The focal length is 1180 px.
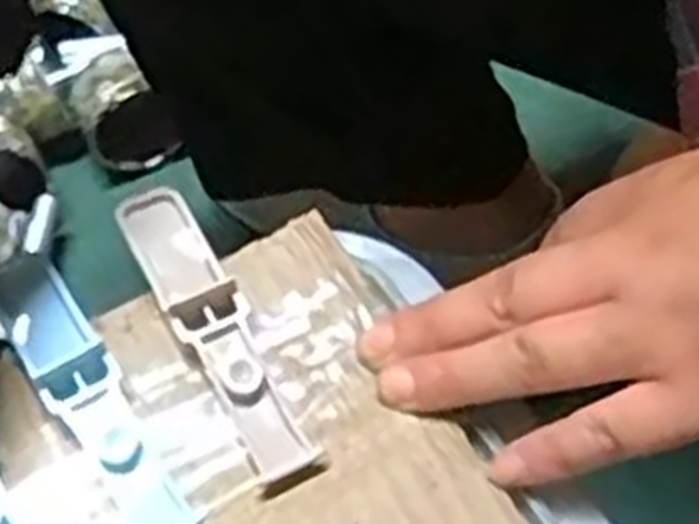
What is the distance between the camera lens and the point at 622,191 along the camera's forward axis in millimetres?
317

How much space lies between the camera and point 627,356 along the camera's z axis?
0.973 ft

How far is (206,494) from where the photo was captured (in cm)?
32.6

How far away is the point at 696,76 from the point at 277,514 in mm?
198

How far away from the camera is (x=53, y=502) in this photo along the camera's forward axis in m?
0.316

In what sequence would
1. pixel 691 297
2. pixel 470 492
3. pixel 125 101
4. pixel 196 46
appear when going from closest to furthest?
pixel 691 297 < pixel 470 492 < pixel 196 46 < pixel 125 101

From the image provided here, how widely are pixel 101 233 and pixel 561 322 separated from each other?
474 millimetres

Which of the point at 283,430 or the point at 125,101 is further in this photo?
the point at 125,101

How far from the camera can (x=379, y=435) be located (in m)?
0.332

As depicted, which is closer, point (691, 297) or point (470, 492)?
point (691, 297)

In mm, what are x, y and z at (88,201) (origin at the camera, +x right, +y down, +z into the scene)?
(-159, -37, 728)

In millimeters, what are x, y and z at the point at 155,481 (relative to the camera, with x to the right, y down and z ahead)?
(-52, 59, 322)

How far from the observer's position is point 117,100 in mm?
689

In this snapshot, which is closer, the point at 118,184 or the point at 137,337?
the point at 137,337

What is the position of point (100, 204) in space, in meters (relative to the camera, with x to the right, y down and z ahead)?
(-0.152, -0.035, 0.732)

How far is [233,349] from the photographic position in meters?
0.337

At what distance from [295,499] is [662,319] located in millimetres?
110

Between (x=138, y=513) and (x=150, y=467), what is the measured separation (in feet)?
0.042

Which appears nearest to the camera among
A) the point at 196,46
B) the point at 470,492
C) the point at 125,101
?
the point at 470,492

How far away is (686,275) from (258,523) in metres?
0.131

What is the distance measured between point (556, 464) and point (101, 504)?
0.397 ft

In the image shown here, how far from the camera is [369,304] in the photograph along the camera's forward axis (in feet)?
1.178

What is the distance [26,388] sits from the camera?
1.129 feet
